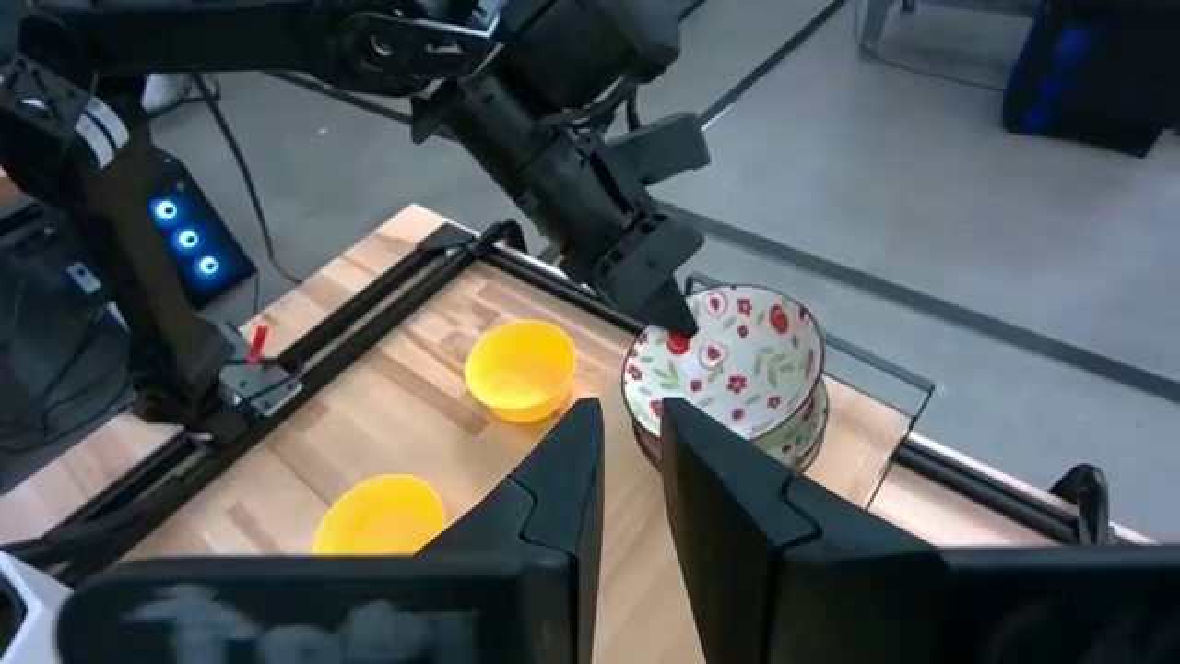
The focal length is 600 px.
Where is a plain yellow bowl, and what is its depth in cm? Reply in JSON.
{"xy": [522, 360], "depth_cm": 67.9}
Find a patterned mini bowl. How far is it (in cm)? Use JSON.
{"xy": [743, 369], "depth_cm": 39.8}
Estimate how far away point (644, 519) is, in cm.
40.3
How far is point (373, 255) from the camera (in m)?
0.867
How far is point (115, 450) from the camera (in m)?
0.679
